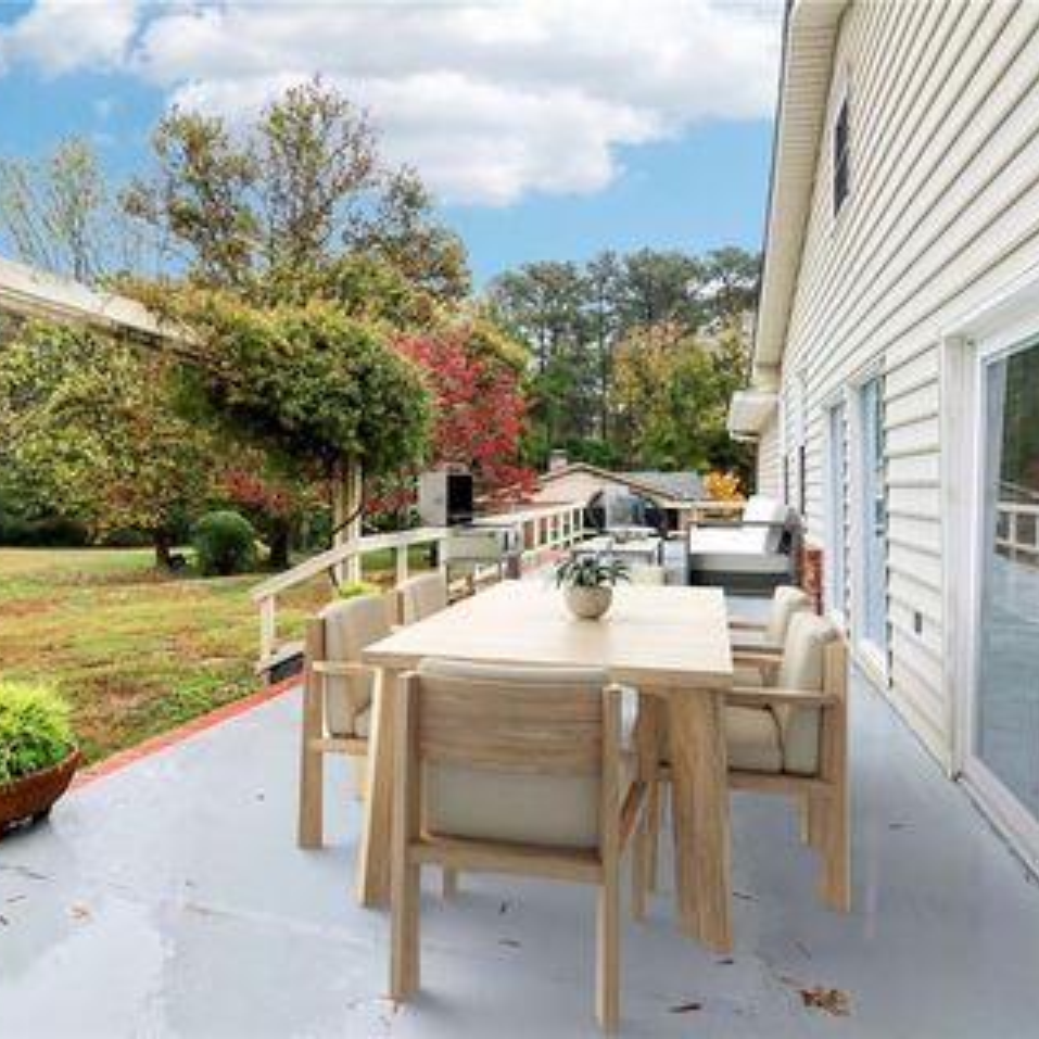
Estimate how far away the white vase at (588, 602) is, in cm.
325.0
